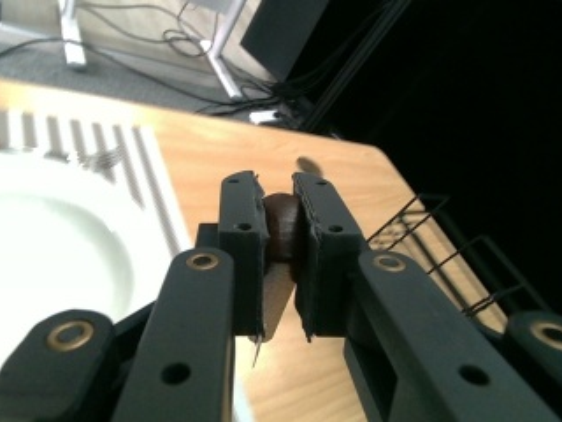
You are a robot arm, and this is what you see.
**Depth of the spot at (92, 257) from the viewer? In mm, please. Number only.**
296

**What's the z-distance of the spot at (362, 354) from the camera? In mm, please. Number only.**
81

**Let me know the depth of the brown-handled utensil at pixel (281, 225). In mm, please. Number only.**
99

